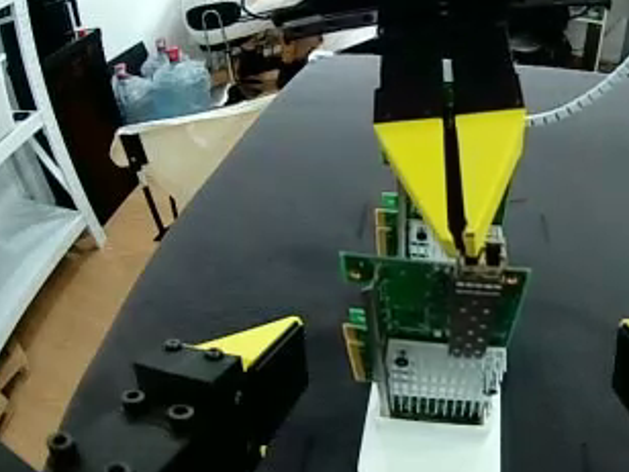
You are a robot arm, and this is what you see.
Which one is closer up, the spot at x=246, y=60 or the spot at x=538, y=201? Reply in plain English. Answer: Between the spot at x=246, y=60 and the spot at x=538, y=201, the one that comes first in depth is the spot at x=538, y=201.
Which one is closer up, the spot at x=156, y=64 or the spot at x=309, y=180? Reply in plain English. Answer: Between the spot at x=156, y=64 and the spot at x=309, y=180, the one that comes first in depth is the spot at x=309, y=180.
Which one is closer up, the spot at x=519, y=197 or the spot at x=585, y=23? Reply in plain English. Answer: Between the spot at x=519, y=197 and the spot at x=585, y=23, the one that comes first in depth is the spot at x=519, y=197.
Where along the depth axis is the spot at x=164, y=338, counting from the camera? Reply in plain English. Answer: In this image, the depth of the spot at x=164, y=338 is roughly 31.8 cm.
